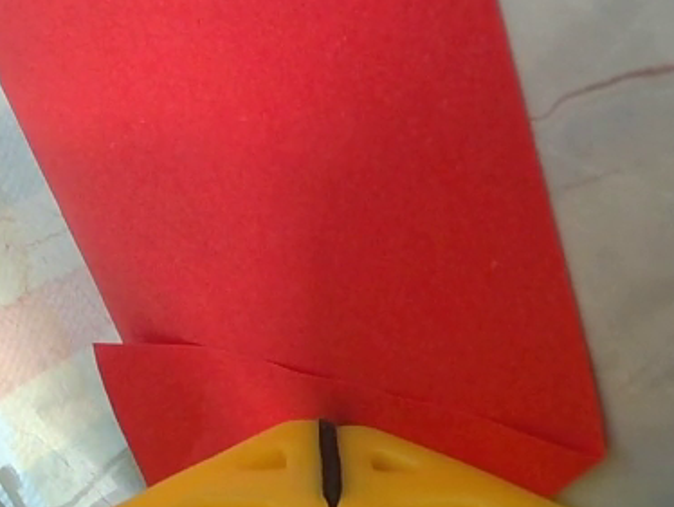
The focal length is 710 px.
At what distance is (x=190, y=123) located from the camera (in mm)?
84

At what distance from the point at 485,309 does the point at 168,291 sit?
0.202 feet

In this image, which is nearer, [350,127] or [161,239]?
[350,127]

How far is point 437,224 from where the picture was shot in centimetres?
6.5

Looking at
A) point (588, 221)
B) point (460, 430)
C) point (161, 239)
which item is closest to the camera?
point (588, 221)

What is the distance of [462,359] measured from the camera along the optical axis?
0.233 ft

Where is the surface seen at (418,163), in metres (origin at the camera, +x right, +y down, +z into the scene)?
(0.007, -0.008, 0.062)

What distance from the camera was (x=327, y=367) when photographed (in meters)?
0.09

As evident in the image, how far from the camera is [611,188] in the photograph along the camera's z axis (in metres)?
0.05

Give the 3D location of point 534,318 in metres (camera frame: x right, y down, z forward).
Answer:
(0.017, 0.006, 0.062)

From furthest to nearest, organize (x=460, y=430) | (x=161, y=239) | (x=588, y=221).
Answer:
(x=161, y=239), (x=460, y=430), (x=588, y=221)

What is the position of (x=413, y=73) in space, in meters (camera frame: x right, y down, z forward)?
(0.006, -0.015, 0.058)

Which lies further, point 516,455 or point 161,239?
point 161,239

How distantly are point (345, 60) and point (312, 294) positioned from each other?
0.102 ft

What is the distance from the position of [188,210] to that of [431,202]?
42mm

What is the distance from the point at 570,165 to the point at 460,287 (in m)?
0.02

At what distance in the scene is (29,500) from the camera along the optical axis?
0.31 meters

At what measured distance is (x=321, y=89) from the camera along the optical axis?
0.07 meters

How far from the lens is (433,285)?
6.9 centimetres

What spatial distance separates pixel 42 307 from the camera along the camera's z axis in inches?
6.56

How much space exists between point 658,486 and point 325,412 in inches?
1.70

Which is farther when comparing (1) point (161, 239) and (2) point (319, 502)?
(1) point (161, 239)
